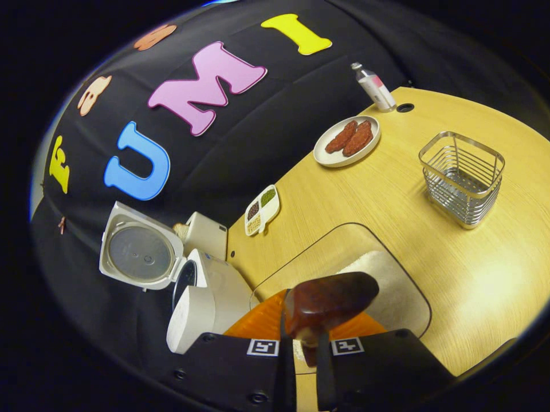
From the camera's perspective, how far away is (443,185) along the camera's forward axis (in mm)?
160

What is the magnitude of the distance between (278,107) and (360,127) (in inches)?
11.70

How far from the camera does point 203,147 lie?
0.592 meters

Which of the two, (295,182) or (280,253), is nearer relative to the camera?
(280,253)

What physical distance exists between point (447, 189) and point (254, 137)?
59.3cm

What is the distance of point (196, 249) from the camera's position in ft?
1.243

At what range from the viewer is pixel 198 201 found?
705mm

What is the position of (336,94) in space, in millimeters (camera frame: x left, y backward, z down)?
(-205, -534, -478)

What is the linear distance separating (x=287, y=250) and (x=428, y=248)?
28.5 centimetres

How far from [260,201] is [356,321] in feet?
1.767

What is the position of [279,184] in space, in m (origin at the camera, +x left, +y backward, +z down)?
(-0.015, -0.594, -0.079)

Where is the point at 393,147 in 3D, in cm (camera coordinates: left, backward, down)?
(-24.9, -31.6, -14.7)

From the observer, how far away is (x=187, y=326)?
7.17 inches

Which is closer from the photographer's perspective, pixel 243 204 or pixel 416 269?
pixel 416 269

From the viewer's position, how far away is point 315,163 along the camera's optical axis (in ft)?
1.657

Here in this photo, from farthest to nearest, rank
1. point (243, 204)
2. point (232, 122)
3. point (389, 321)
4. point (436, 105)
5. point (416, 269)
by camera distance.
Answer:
point (243, 204) > point (232, 122) > point (436, 105) > point (416, 269) > point (389, 321)

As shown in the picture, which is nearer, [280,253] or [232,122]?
[280,253]

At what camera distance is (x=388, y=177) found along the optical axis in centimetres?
29.2

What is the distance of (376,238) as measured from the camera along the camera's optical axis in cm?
24.9

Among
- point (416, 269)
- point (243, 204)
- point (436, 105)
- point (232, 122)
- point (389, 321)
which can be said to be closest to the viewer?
point (389, 321)

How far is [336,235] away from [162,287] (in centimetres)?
49.9

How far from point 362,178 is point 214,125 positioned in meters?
0.513

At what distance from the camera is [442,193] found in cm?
16.8
